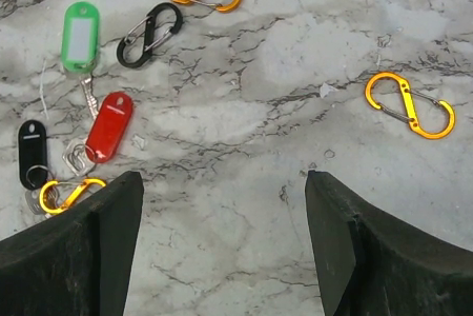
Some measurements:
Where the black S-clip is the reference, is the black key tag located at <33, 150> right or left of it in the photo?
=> Left
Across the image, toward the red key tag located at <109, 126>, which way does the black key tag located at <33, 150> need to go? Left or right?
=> Right
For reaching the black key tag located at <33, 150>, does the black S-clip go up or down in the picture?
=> Down
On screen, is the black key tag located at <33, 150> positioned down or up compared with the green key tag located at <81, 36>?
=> Down
